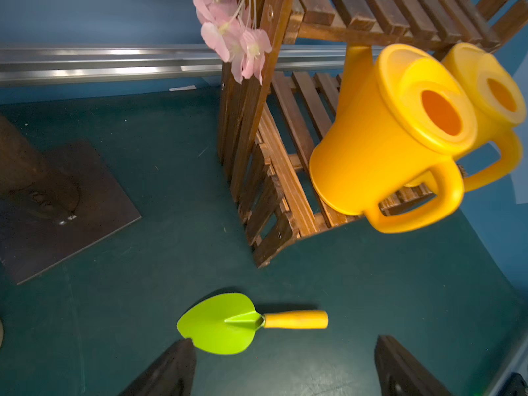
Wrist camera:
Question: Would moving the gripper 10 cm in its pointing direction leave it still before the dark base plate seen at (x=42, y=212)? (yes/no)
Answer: Yes.

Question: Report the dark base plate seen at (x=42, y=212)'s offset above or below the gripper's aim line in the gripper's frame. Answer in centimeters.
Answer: Down: 2.5 cm.

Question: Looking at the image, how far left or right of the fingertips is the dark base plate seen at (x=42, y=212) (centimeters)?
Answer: Left: 27.1 cm.

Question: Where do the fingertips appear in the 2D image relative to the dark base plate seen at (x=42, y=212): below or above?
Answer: Below.

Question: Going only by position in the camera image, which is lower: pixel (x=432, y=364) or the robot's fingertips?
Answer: Pixel (x=432, y=364).

